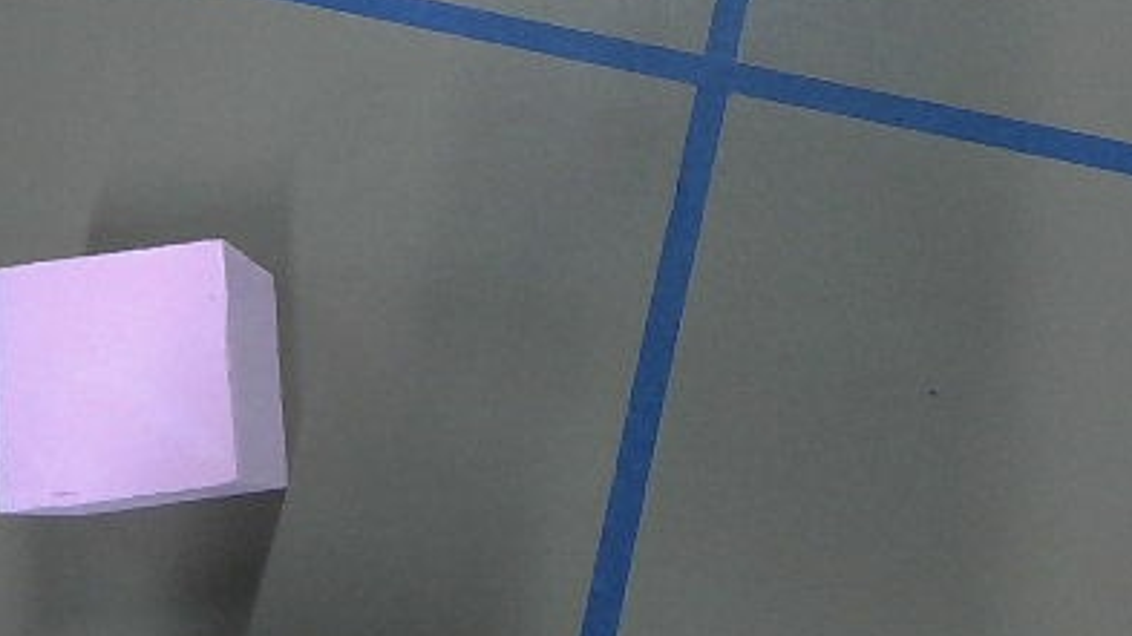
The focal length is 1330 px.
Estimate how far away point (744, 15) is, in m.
0.423
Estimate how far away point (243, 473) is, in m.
0.334
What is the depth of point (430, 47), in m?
0.421
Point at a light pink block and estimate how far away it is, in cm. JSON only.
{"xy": [133, 352], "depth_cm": 33.7}
